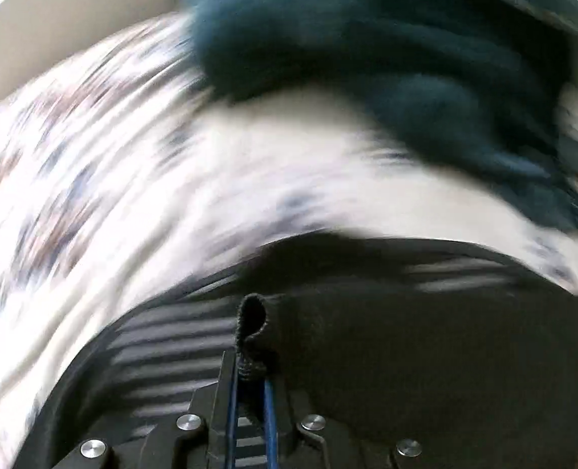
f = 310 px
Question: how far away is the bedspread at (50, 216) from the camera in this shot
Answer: about 22.0 cm

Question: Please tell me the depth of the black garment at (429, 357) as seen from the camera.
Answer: about 14.3 cm

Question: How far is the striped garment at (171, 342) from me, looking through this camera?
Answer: about 15.5 cm

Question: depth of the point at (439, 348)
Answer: about 14.6 cm

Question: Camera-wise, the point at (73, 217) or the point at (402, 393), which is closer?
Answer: the point at (402, 393)

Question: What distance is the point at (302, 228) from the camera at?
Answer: about 20.4 cm

